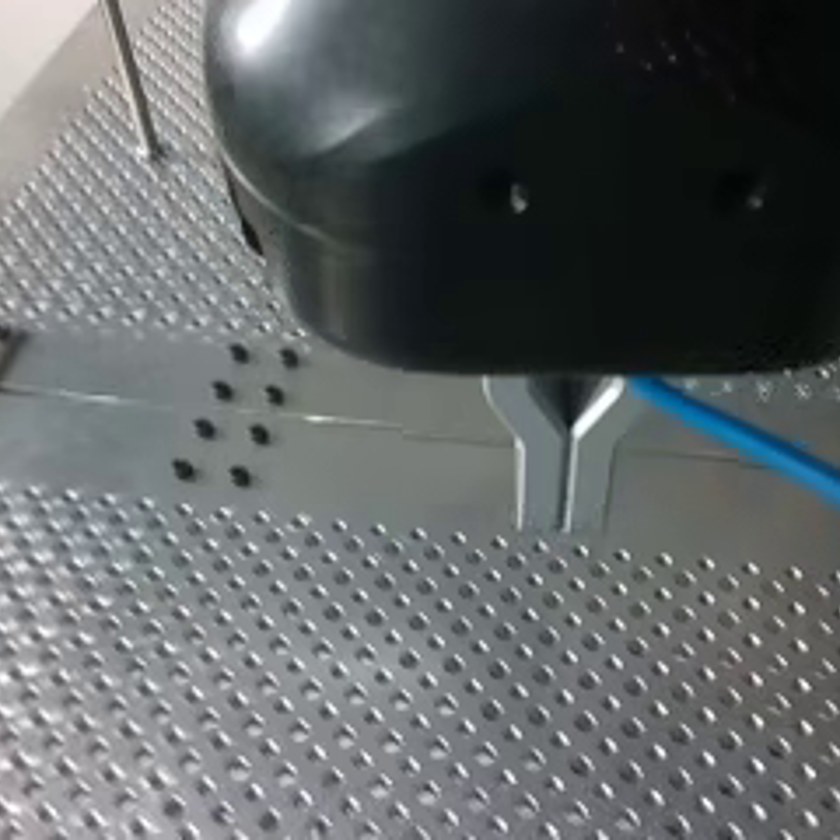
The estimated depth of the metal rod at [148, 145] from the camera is 74.3 centimeters.
